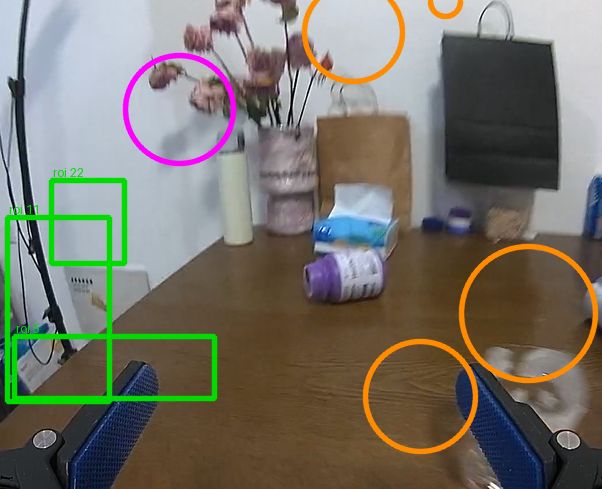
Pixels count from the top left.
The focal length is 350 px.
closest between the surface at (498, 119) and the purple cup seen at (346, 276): the purple cup seen at (346, 276)
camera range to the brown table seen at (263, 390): 297 millimetres
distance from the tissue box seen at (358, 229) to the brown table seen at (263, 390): 369 millimetres
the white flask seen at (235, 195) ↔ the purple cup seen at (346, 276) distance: 354 millimetres
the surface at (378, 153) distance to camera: 734 millimetres
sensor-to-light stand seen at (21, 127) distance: 588 millimetres
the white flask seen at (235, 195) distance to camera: 697 millimetres
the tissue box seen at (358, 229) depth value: 604 millimetres
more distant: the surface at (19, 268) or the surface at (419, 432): the surface at (19, 268)
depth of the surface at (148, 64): 833 millimetres
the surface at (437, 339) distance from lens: 357 millimetres
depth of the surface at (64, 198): 1026 millimetres
